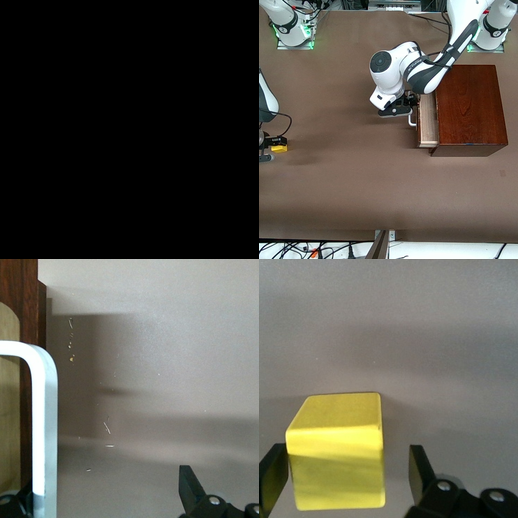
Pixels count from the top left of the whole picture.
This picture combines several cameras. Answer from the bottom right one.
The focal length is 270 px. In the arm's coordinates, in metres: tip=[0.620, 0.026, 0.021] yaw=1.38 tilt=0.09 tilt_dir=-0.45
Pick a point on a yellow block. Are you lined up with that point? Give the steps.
Yellow block: at (338, 459)
Going straight down, the gripper lands at: (350, 456)
Offset right in the picture ≈ -0.004 m
Offset up in the picture ≈ 0.014 m
Picture right, in the arm's axes = (cos(yaw), sin(yaw)) = (cos(1.38), sin(1.38)) = (0.190, 0.982)
Picture up, in the arm's axes = (-sin(yaw), cos(yaw)) = (-0.982, 0.190)
Move = offset right × picture right + offset up × picture up = -0.004 × (0.190, 0.982) + 0.014 × (-0.982, 0.190) = (-0.015, -0.001) m
New position = tip + move = (0.620, 0.026) + (-0.015, -0.001) = (0.605, 0.025) m
Length of the move = √((-0.015)² + (-0.001)²) = 0.015 m
Lined up (within 0.02 m)? 0.015 < 0.02, so yes
